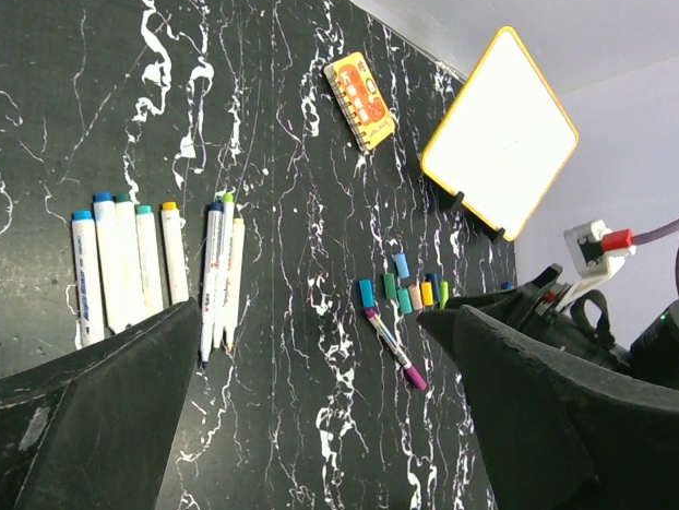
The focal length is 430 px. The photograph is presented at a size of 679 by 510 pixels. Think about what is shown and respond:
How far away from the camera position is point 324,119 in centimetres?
47.8

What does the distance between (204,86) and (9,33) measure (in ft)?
0.454

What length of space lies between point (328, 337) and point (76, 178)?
0.266m

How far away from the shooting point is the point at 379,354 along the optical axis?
0.499 m

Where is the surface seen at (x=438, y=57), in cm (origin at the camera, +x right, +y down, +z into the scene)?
(16.0, -32.0, 69.6)

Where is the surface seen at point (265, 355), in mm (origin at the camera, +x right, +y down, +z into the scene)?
(-66, 90, 382)

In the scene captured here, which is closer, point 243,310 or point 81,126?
point 81,126

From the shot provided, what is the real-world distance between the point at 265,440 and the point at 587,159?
76.0 centimetres

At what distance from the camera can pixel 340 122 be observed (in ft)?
1.630

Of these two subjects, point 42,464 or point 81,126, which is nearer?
point 42,464

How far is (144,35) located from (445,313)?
352mm

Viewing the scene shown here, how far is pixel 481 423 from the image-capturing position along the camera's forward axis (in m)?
0.120

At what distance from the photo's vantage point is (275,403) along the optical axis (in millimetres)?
384

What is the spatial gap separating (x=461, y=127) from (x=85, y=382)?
56.9 cm

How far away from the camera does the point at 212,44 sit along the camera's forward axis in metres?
0.379

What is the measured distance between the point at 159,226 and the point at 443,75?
0.557 metres

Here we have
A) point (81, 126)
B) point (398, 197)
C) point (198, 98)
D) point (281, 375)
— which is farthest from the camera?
point (398, 197)

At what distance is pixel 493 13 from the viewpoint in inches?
24.42

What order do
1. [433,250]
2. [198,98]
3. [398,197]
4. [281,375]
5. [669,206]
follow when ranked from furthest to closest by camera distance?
1. [669,206]
2. [433,250]
3. [398,197]
4. [281,375]
5. [198,98]

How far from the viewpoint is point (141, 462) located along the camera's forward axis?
0.102 meters

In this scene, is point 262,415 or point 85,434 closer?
point 85,434

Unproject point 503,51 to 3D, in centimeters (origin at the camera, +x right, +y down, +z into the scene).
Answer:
(21.2, -26.2, 55.4)

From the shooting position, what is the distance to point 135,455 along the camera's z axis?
0.100m
